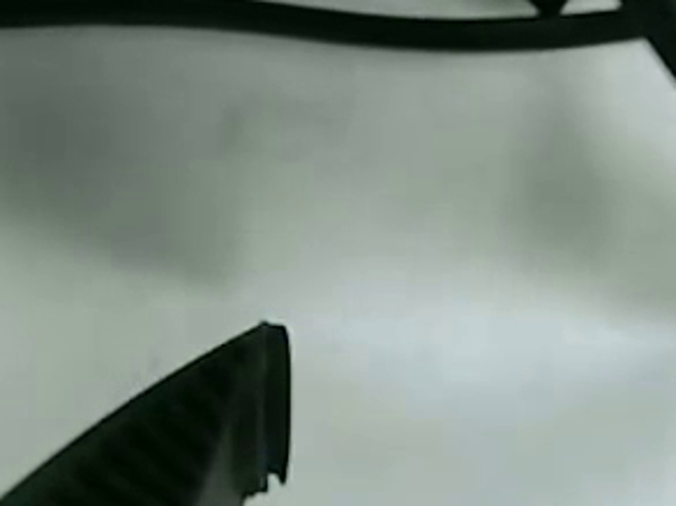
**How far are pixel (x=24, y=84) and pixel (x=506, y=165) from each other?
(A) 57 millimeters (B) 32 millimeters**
A

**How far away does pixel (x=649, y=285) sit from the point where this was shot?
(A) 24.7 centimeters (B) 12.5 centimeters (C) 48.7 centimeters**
B

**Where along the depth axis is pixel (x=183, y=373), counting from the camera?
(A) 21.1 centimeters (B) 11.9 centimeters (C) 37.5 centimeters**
B

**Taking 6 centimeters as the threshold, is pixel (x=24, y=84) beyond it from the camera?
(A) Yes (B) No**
A

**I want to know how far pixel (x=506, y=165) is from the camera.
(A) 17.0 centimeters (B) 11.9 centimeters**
B

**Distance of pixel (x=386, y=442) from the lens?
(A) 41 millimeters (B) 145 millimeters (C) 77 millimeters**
B

